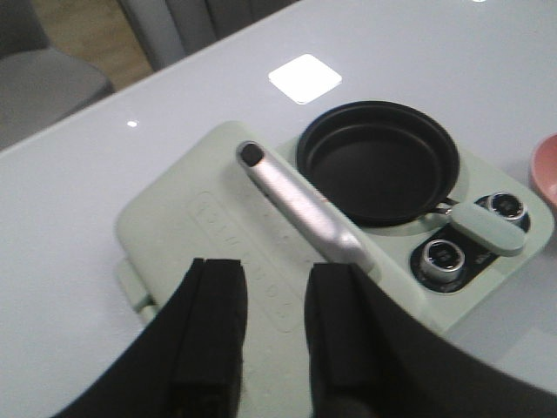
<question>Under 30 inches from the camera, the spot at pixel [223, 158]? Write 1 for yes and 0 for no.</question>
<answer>1</answer>
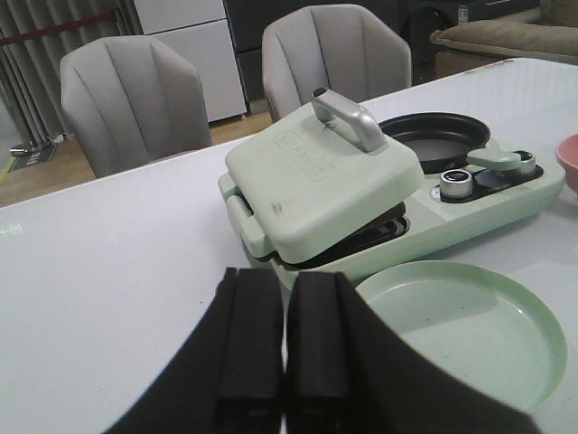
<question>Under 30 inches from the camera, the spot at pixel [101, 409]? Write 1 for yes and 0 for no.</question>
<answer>1</answer>
